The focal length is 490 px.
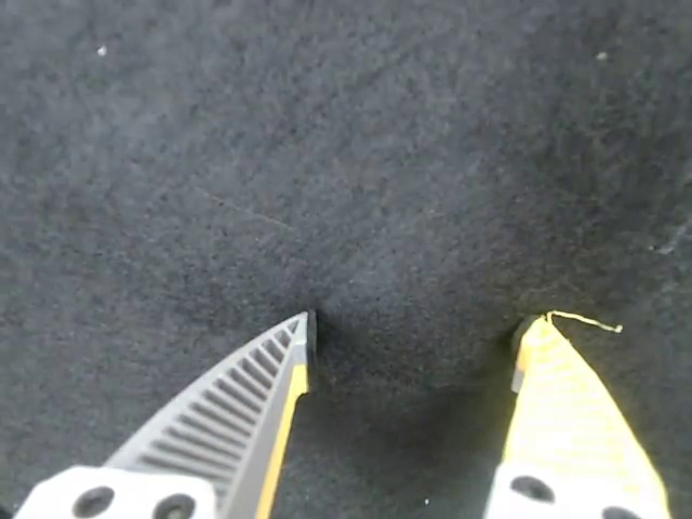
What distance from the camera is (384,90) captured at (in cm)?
11.8

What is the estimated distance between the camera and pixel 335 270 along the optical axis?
0.447 feet

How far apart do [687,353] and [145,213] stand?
0.488 feet

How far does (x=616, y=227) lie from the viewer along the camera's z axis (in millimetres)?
121

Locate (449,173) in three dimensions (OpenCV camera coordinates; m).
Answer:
(0.028, -0.020, 0.121)

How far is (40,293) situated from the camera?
0.485ft

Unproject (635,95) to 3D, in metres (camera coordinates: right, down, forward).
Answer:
(0.067, -0.035, 0.110)

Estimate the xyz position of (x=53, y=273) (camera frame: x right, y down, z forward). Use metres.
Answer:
(-0.082, 0.006, 0.145)

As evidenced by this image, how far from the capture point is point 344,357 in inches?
5.64

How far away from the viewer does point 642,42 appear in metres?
0.106

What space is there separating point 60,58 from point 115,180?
3.2 cm

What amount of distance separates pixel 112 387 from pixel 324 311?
77 mm

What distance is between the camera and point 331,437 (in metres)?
0.156

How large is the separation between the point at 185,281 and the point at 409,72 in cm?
8.4

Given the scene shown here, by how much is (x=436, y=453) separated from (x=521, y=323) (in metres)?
0.055

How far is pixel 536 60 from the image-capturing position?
0.111m

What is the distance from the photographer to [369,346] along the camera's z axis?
0.140m

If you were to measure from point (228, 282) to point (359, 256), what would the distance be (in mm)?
39

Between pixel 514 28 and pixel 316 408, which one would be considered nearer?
pixel 514 28
